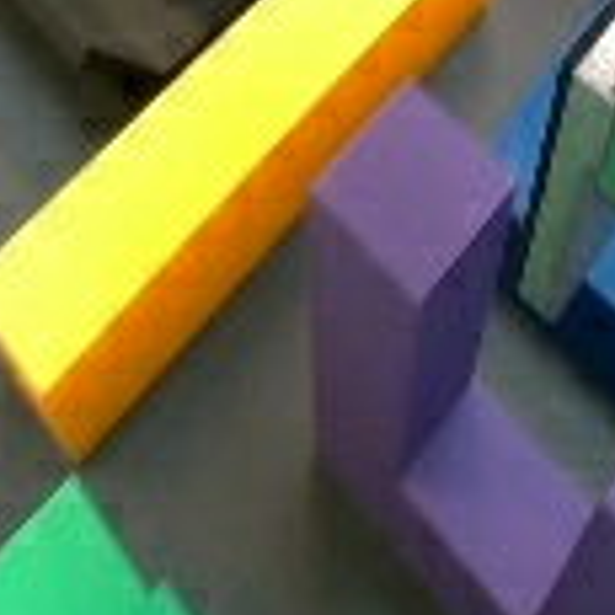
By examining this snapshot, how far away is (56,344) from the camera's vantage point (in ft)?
0.736

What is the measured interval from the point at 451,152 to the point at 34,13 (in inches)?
6.67

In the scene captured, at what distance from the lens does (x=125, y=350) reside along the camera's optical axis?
240 mm

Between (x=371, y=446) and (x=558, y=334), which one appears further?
(x=558, y=334)

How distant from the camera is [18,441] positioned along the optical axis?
25.4 centimetres

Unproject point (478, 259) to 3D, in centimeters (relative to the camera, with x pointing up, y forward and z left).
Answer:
(0.7, 16.9, -3.5)

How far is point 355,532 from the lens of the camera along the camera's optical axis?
24.0 centimetres

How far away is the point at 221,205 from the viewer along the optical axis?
242 mm

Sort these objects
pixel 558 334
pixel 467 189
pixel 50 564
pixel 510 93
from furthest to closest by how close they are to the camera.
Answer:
pixel 510 93 > pixel 558 334 > pixel 50 564 > pixel 467 189

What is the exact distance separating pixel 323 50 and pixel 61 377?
0.110m

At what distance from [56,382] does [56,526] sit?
3.5 cm

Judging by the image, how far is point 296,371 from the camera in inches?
10.26

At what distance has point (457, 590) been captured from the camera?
0.705 feet

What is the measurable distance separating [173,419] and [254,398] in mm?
25

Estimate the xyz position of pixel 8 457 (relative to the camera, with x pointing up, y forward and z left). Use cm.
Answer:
(-3.3, 25.2, 8.9)

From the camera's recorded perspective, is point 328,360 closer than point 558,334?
Yes

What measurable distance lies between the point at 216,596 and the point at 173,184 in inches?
3.48

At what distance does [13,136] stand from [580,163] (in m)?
0.236

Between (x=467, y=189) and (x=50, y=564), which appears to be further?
(x=50, y=564)

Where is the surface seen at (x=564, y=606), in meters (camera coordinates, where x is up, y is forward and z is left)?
(-0.046, 0.171, -0.052)

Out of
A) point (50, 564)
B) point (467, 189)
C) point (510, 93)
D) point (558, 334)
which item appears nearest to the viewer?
point (467, 189)

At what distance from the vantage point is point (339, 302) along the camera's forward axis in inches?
7.08

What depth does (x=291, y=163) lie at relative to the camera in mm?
262
